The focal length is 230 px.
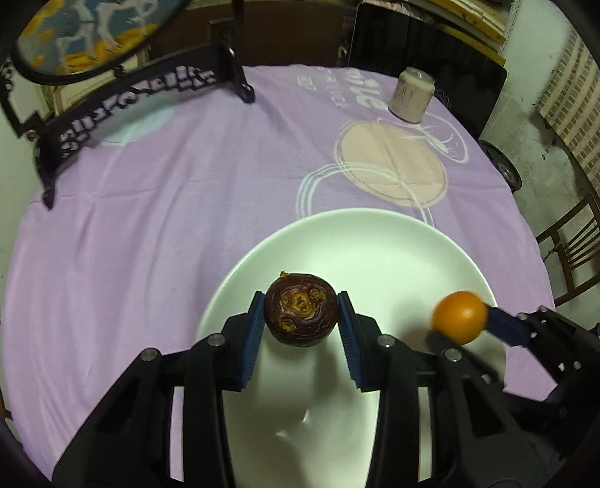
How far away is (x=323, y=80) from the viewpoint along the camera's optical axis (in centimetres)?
36.9

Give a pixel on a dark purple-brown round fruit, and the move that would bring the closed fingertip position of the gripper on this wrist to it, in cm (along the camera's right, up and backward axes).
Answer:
(301, 308), offset (0.1, 0.1, 2.3)

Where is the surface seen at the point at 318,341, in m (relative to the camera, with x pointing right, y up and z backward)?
(0.010, -0.053, -0.110)

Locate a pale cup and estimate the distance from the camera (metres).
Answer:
(411, 95), 0.287 metres

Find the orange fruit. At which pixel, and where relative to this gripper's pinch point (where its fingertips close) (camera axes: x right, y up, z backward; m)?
(459, 317), offset (0.095, -0.012, 0.024)

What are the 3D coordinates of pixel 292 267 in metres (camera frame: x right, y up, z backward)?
(-0.005, -0.021, -0.167)

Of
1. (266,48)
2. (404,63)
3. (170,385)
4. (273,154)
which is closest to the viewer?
(170,385)

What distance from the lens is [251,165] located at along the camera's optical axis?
238 millimetres

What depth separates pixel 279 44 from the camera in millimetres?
692

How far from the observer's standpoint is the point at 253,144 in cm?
25.7

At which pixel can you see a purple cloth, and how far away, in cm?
(188,187), 21.3 cm

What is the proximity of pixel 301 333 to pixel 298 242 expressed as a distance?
76mm

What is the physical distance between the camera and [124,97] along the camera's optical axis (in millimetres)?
226

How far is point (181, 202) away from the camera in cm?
20.3

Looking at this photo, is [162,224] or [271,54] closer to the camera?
[162,224]

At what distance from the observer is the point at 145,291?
15.8cm

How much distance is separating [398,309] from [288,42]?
1.010m

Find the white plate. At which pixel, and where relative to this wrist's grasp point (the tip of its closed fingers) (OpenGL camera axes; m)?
(375,240), offset (0.064, 0.033, -0.056)

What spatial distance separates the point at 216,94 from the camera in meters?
0.321

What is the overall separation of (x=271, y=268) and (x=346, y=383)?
101 millimetres

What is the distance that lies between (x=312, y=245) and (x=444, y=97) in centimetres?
121.0

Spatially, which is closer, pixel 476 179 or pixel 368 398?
pixel 368 398
